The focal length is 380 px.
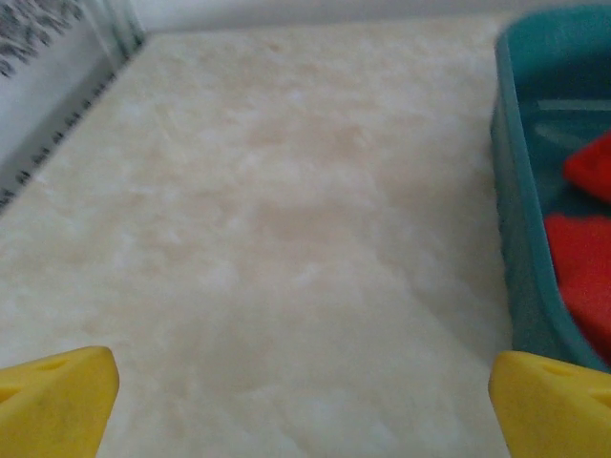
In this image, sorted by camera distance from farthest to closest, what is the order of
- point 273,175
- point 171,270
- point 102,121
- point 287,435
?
point 102,121 → point 273,175 → point 171,270 → point 287,435

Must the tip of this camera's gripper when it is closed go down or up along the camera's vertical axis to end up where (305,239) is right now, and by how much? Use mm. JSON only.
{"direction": "up", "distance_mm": 30}

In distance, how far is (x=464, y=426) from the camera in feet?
0.485

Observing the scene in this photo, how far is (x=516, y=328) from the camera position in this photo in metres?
0.154

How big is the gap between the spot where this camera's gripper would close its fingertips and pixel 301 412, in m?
0.078

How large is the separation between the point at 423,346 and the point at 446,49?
0.278 meters

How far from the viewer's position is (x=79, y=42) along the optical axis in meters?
0.406

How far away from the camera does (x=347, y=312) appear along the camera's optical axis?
0.185 metres

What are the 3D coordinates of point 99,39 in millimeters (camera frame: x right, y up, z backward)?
(-231, 224, -431)

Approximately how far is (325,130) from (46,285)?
0.685ft

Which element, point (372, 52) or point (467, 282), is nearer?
point (467, 282)

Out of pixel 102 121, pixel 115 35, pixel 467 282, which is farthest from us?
pixel 115 35

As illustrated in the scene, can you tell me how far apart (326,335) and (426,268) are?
0.063 metres

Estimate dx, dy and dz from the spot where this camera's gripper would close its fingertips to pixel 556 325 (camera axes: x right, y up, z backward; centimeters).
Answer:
(7.1, 0.8, -1.0)

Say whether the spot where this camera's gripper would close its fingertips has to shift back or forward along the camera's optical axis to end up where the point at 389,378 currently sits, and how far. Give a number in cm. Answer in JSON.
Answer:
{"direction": "forward", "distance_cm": 7.0}

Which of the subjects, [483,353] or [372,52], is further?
[372,52]

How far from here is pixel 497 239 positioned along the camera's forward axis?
0.657 ft

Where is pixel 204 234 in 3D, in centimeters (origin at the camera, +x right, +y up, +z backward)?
(-5.8, -0.1, -23.0)

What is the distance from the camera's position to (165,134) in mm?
304

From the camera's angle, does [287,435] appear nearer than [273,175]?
Yes

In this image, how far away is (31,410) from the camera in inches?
2.59

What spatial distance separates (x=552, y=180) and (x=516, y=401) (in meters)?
0.180

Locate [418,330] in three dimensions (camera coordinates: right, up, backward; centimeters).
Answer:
(5.6, -4.6, -17.5)

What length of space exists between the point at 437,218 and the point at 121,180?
0.219 m

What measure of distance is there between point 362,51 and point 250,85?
109 millimetres

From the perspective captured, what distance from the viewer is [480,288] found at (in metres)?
0.184

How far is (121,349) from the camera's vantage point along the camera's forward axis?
18.8cm
